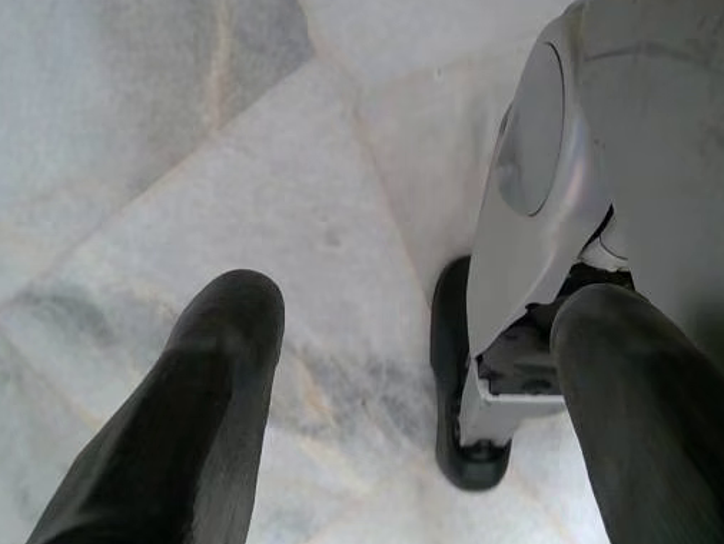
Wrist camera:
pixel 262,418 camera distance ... 94mm
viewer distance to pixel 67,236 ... 544mm
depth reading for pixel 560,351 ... 104mm
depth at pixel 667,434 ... 64mm
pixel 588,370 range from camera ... 89mm
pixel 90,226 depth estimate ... 543mm
